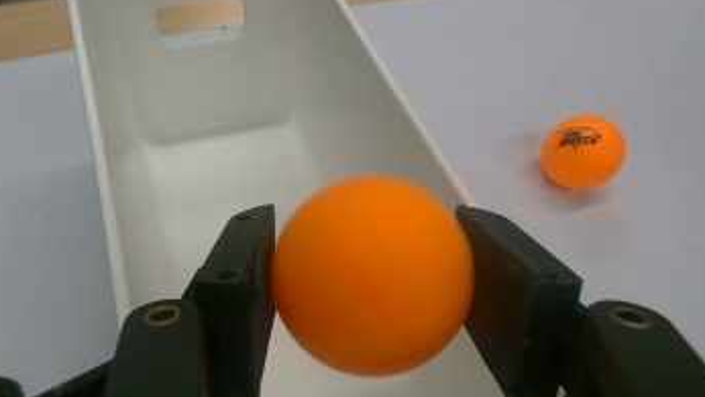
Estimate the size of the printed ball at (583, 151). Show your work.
True size ≈ 3.9 cm
Edge pixels: (583, 117), (583, 190)
Size in the image = 190 − 117 = 73 px
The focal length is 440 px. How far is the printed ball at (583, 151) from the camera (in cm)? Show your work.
Distance from the camera = focal length × true size / size in the image = 440 × 3.9 / 73 = 23.5 cm
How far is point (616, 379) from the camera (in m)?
0.059
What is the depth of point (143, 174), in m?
0.229
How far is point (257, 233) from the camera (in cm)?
9.2
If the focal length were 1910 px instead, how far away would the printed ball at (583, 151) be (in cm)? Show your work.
Distance from the camera = focal length × true size / size in the image = 1910 × 3.9 / 73 = 102.0 cm
